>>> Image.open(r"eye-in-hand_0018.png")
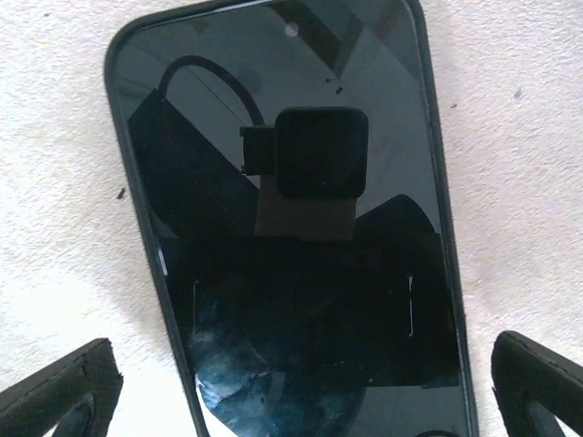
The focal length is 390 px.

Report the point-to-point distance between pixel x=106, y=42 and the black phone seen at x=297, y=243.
approximately 7.0 cm
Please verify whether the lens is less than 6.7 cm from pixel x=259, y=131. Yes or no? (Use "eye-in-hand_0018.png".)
no
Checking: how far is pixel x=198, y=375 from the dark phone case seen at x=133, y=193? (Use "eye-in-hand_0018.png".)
approximately 5.1 cm
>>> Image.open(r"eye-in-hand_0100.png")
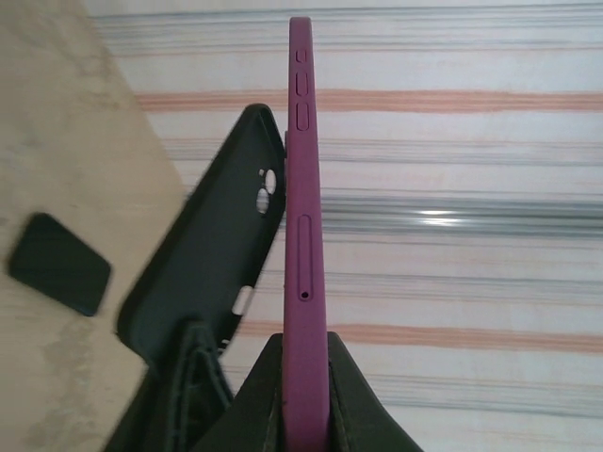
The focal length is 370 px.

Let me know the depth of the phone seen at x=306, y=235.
approximately 8.5 cm
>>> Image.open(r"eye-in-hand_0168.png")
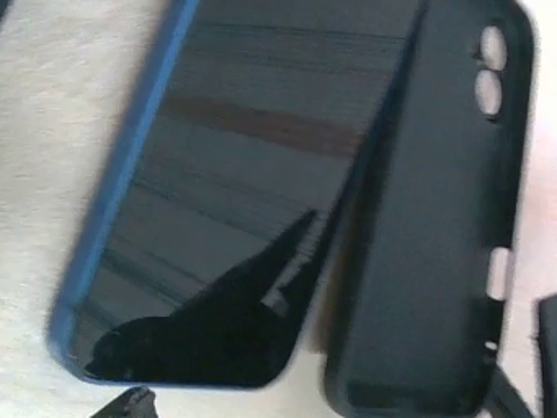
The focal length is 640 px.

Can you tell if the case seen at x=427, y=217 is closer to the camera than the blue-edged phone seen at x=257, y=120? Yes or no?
no
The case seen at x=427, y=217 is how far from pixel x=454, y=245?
approximately 2.6 cm
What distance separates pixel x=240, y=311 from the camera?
approximately 16.3 cm
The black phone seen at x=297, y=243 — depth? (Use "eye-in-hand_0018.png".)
approximately 9.8 cm
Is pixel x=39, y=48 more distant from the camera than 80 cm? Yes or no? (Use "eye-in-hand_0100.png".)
no
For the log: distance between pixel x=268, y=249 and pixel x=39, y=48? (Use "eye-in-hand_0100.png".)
approximately 35.4 cm
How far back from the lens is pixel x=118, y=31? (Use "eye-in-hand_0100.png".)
approximately 47.9 cm
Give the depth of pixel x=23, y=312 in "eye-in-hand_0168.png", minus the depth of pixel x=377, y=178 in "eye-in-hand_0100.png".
-59.3 cm
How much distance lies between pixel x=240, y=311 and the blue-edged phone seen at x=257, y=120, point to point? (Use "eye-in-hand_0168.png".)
approximately 4.8 cm
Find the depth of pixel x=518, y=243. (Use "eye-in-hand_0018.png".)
approximately 10.5 cm
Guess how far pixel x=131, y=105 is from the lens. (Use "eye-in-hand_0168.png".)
approximately 13.4 cm
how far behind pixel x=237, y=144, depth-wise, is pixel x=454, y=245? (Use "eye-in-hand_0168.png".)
approximately 8.8 cm
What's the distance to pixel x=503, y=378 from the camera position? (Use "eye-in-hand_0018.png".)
approximately 8.8 cm
